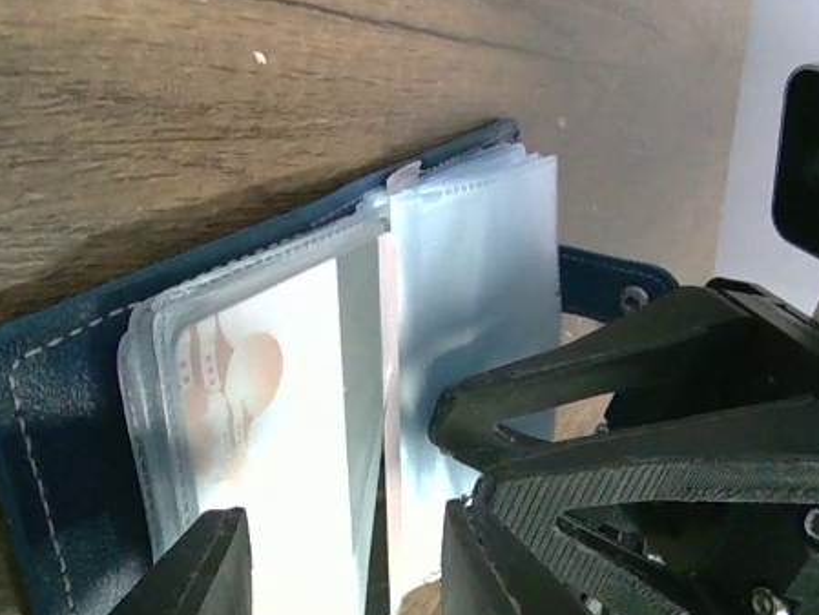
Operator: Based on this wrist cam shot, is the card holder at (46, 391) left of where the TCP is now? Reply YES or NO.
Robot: YES
